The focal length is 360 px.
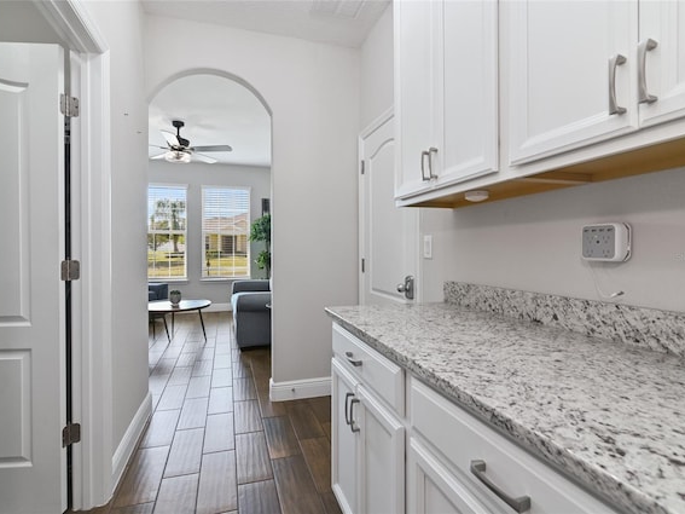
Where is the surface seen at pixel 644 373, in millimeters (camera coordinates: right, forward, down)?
(645, 782, 248)

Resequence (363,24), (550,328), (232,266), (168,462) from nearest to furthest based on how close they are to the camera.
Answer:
(550,328)
(168,462)
(363,24)
(232,266)

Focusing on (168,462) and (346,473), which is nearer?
(346,473)

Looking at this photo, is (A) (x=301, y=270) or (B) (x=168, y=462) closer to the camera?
(B) (x=168, y=462)

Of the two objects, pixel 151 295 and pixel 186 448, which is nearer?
pixel 186 448

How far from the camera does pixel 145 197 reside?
2417mm

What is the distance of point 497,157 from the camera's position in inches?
43.8

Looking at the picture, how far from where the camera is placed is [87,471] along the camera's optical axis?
5.20 ft

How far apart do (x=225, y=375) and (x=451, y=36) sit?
10.3 feet

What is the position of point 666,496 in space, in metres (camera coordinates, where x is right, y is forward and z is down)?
(0.36, 0.41, 0.27)

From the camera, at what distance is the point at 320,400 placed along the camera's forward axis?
2781mm

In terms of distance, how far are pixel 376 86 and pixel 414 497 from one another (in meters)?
2.54

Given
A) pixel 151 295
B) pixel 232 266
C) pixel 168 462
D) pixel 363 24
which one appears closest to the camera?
pixel 168 462

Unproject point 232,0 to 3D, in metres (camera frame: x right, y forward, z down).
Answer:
(-0.72, 2.31, -1.68)

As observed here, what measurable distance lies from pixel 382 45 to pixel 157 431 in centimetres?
302

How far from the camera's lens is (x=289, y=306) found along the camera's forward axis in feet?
9.08

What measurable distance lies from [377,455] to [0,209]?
1.79 m

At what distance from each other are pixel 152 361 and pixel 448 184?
3658mm

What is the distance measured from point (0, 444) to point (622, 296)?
2410 millimetres

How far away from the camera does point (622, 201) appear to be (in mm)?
1053

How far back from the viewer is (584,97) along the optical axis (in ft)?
2.82

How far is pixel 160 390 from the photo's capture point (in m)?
2.94

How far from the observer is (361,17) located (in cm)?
253
